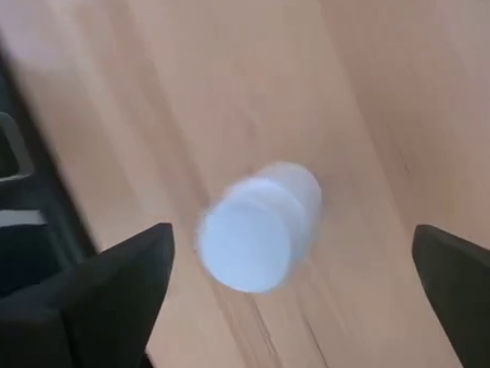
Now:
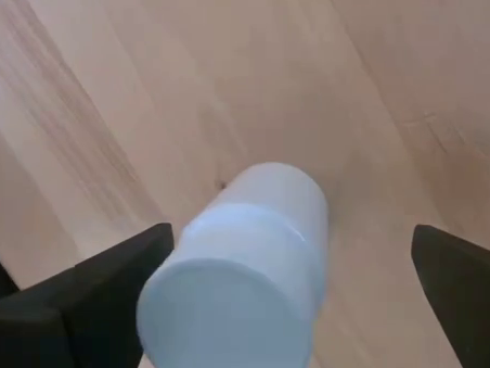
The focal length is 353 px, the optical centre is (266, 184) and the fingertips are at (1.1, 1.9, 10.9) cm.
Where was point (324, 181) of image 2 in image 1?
[322, 180]
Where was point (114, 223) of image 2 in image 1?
[170, 193]
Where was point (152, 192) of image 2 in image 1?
[201, 172]
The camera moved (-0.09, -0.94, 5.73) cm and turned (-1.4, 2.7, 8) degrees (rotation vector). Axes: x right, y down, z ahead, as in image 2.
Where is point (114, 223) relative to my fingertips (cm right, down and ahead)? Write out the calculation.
In image 1: (170, 193)
Lens distortion: small
With the camera's turn undone = (170, 193) rotated by (1.4, -2.7, -8) degrees = (154, 199)
Disparity in x = 154 − 114 = 40 px
Pixels from centre = 154 − 266 = -112 px
Depth = (focal length × move right − pixels from centre × move ahead) / disparity = (353 × (-0.09) − (-112) × 5.73) / 40 = (-31.77 − (-641.76)) / 40 = 609.99 / 40 = 15.2 cm
Right of the camera = (x − centre x) × depth / focal length = (114 − 266) × 15.2 / 353 = -6.5 cm
Down from the camera = (y − centre y) × depth / focal length = (223 − 184) × 15.2 / 353 = 1.7 cm
From the fingertips = (right, down, depth) − fingertips = (-6.5, 1.7, 15.2) − (1.1, 1.9, 10.9) = (-7.6, -0.2, 4.3) cm
Would closing now pinch that exact spot? no
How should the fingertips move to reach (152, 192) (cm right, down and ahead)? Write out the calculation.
In image 1: (201, 172)
Lens distortion: small
With the camera's turn undone = (201, 172) rotated by (1.4, -2.7, -8) degrees = (182, 174)
Disparity in x = 182 − 152 = 30 px
Pixels from centre = 182 − 266 = -84 px
Depth = (focal length × move right − pixels from centre × move ahead) / disparity = (353 × (-0.09) − (-84) × 5.73) / 30 = (-31.77 − (-481.32)) / 30 = 449.55 / 30 = 15.0 cm
Right of the camera = (x − centre x) × depth / focal length = (152 − 266) × 15.0 / 353 = -4.8 cm
Down from the camera = (y − centre y) × depth / focal length = (192 − 184) × 15.0 / 353 = 0.3 cm
From the fingertips = (right, down, depth) − fingertips = (-4.8, 0.3, 15.0) − (1.1, 1.9, 10.9) = (-5.9, -1.6, 4.1) cm
Would closing now pinch that exact spot? no
